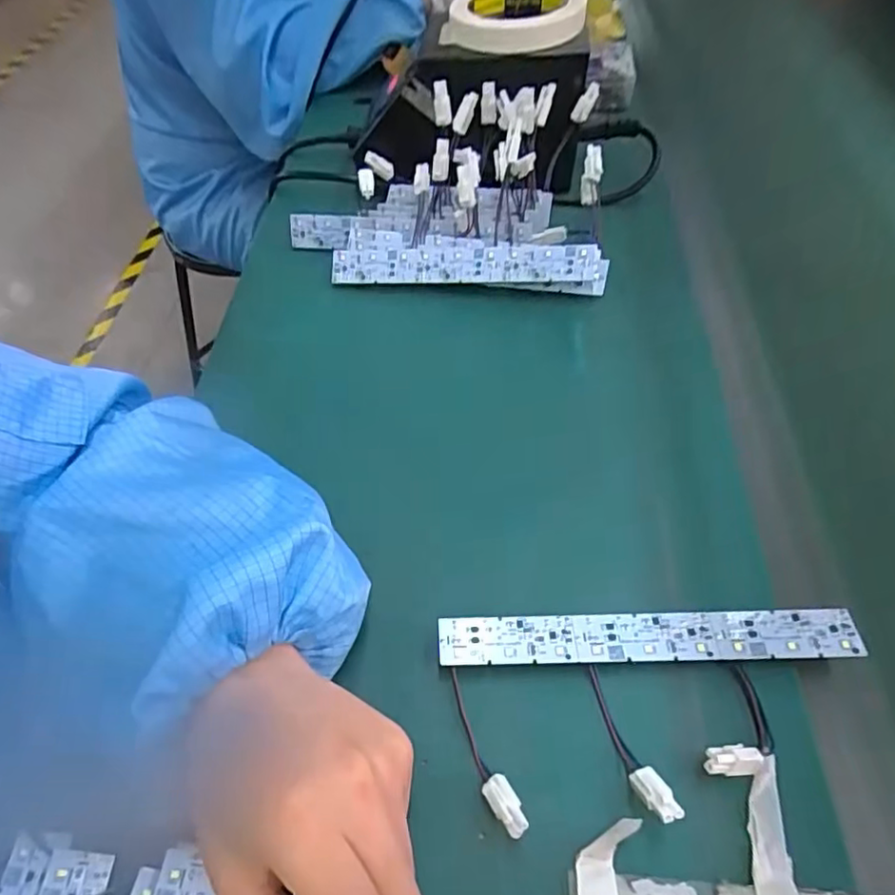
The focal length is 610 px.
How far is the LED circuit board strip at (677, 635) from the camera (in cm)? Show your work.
Edges: (437, 646), (859, 632)
Physical size: about 19.9 cm
Apparent size = sqrt((859 - 437)^2 + (646 - 632)^2) = 422 px
Distance = focal length * physical size / apparent size = 610 * 19.9 / 422 = 28.8 cm
